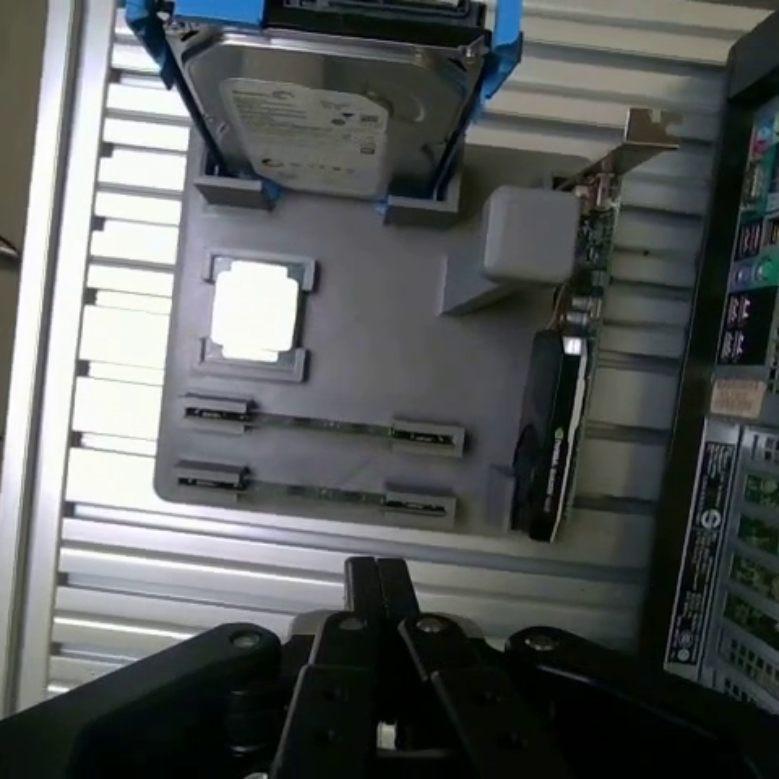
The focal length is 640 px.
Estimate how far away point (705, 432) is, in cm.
32.7
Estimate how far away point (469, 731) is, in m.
0.08
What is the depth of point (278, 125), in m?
0.25
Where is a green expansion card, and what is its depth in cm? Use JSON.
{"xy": [549, 438], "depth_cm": 26.9}
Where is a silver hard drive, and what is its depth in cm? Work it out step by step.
Position in the image: (320, 122)
Opposite edges: (197, 98), (455, 130)
Size in the image = sqrt((455 - 197)^2 + (130 - 98)^2) = 260 px
Real size ≈ 9.6 cm
Distance from the camera = focal length * real size / size in the image = 640 * 9.6 / 260 = 23.6 cm
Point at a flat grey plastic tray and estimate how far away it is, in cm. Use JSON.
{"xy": [362, 349], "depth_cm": 33.9}
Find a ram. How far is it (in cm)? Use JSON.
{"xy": [304, 487], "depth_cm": 34.4}
